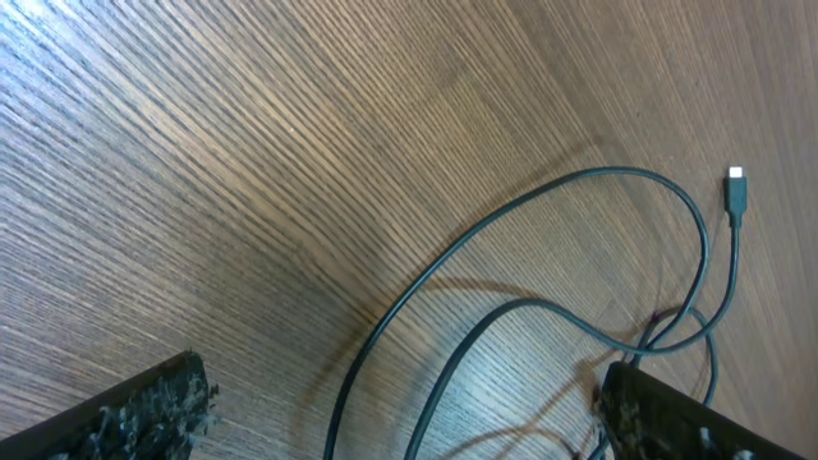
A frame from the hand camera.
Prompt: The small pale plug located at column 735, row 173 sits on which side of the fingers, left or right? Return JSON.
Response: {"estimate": "right"}

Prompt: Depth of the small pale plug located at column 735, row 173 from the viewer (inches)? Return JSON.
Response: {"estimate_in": 11.0}

